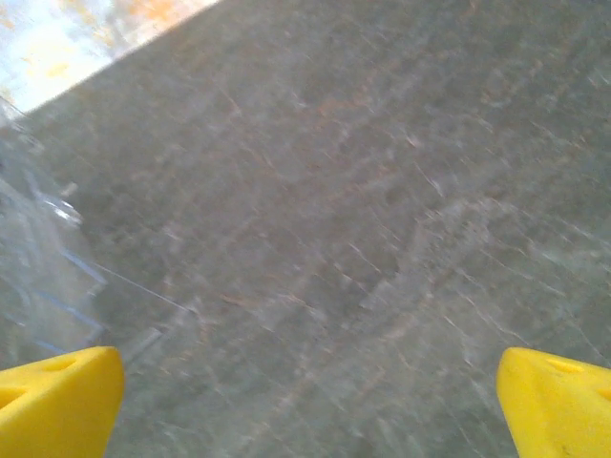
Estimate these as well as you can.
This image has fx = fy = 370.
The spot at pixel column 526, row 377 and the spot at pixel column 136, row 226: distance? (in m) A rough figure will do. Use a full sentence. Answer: A string stretched from the spot at pixel column 526, row 377 to the spot at pixel column 136, row 226 would measure 0.29 metres.
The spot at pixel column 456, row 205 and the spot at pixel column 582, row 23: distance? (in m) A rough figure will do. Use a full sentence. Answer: A string stretched from the spot at pixel column 456, row 205 to the spot at pixel column 582, row 23 would measure 0.17 metres.
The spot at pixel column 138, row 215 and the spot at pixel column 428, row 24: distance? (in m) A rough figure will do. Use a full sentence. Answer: A string stretched from the spot at pixel column 138, row 215 to the spot at pixel column 428, row 24 would measure 0.28 metres.
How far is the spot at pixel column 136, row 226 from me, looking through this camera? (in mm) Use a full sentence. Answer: The depth of the spot at pixel column 136, row 226 is 299 millimetres.
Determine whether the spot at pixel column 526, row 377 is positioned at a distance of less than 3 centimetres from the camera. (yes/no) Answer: No.
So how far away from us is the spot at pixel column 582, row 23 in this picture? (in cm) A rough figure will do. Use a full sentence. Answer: From the lens, the spot at pixel column 582, row 23 is about 25 centimetres away.
